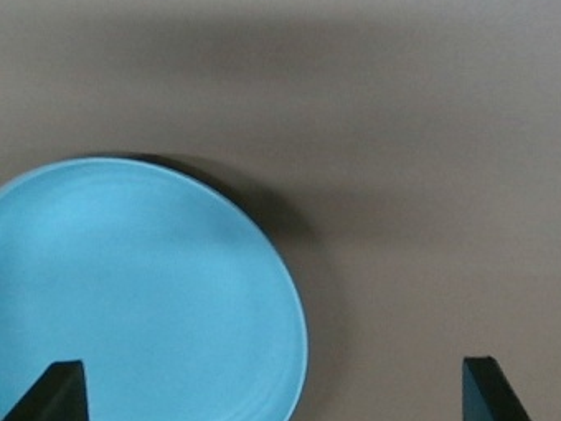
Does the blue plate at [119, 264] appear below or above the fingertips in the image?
Above
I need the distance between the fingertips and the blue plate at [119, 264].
Around 0.214 meters
